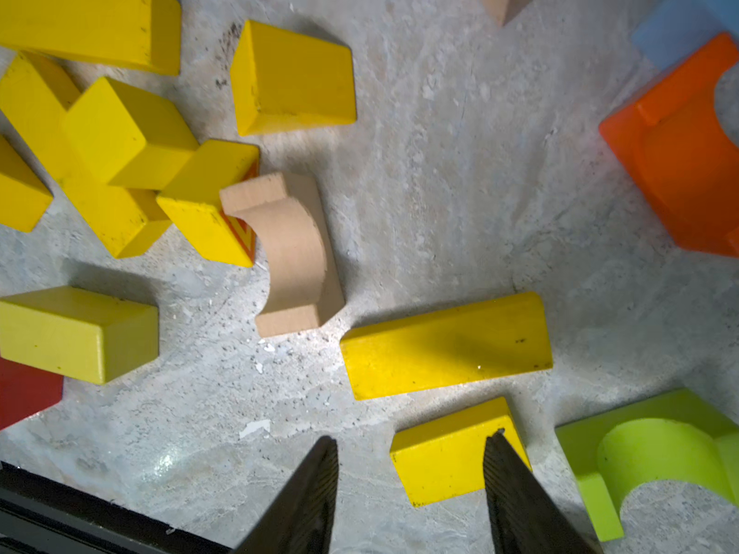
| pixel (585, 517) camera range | 15 centimetres |
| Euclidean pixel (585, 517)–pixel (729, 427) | 8 centimetres |
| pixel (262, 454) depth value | 19 centimetres |
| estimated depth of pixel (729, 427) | 10 centimetres |
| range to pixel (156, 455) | 20 centimetres |
